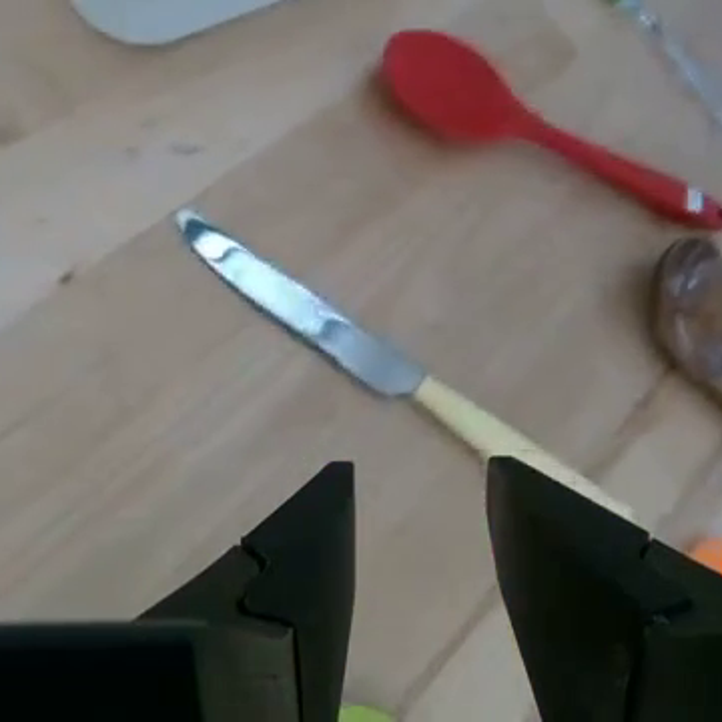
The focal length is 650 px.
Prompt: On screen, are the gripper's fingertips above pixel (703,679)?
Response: Yes.

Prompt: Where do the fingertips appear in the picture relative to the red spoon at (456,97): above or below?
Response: The fingertips appear below the red spoon at (456,97) in the picture.

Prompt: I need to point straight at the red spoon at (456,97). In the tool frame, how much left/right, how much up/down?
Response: The alignment correction needed for the red spoon at (456,97) in the end effector's frame is 0.030 m right and 0.069 m up.

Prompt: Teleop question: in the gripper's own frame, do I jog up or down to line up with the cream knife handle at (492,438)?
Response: For pointing at the cream knife handle at (492,438), the required vertical shift in the tool frame is down.

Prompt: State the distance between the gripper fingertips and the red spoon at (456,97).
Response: The fingertips are 0.206 m from the red spoon at (456,97).

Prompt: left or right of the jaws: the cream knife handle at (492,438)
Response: Confirmed: right.

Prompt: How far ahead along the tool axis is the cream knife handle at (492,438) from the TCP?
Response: About 0.142 m, forward only.

